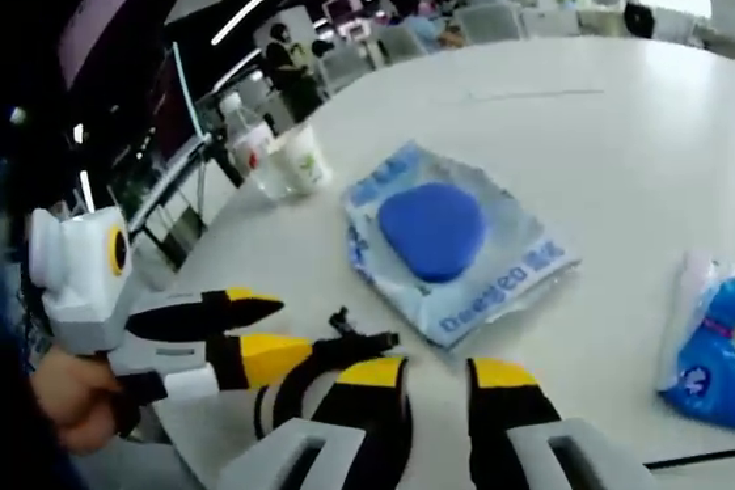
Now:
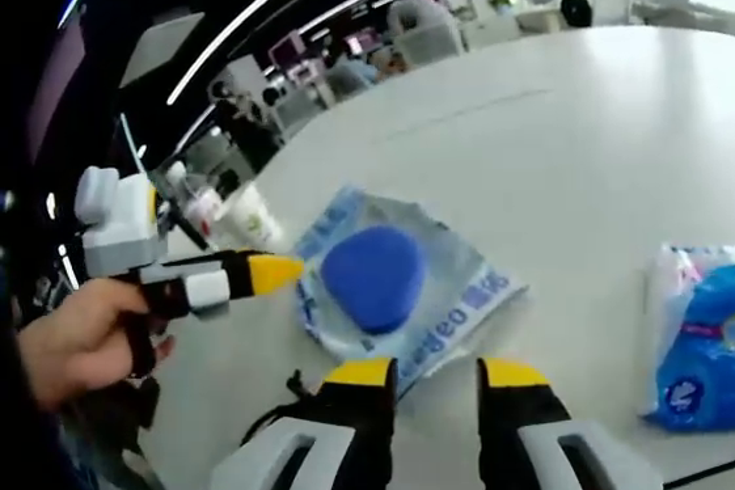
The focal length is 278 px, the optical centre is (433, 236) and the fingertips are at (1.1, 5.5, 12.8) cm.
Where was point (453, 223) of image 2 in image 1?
[515, 191]
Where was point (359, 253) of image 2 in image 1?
[419, 206]
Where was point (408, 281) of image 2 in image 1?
[468, 237]
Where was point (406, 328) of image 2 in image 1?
[465, 279]
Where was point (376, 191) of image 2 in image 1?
[440, 151]
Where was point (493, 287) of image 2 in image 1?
[551, 254]
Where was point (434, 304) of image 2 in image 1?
[494, 261]
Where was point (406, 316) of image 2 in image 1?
[465, 269]
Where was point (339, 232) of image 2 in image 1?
[399, 183]
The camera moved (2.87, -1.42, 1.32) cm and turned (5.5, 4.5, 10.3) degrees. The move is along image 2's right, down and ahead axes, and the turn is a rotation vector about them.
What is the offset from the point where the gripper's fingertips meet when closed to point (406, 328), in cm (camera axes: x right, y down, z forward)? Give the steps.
In image 1: (465, 279)
Lens distortion: small
With the camera's turn undone = (465, 279) rotated by (-5.5, -4.5, -10.3) degrees = (453, 302)
Shift in x = 453 - 406 = 47 px
Pixels from centre = 453 - 433 = 20 px
Depth = (focal length * move right - pixels from centre * move ahead) / shift = (278 * 2.87 - 20 * 1.32) / 47 = (797.86 - 26.4) / 47 = 771.46 / 47 = 16.4 cm
Right of the camera: about -1.6 cm
Down from the camera: about 5.7 cm
Offset = (right, down, depth) - fingertips = (-1.6, 5.7, 16.4) - (1.1, 5.5, 12.8) = (-2.7, 0.2, 3.6) cm
Between the fingers? no
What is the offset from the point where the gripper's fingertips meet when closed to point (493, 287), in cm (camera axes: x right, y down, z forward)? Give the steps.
In image 1: (551, 254)
Lens distortion: too large to triangulate
Depth: about 15.1 cm
Right of the camera = (x - centre x) * depth / focal length = (493 - 433) * 15.1 / 278 = 3.3 cm
Down from the camera = (y - centre y) * depth / focal length = (287 - 236) * 15.1 / 278 = 2.8 cm
Offset = (right, down, depth) - fingertips = (3.3, 2.8, 15.1) - (1.1, 5.5, 12.8) = (2.2, -2.7, 2.3) cm
Between the fingers? no
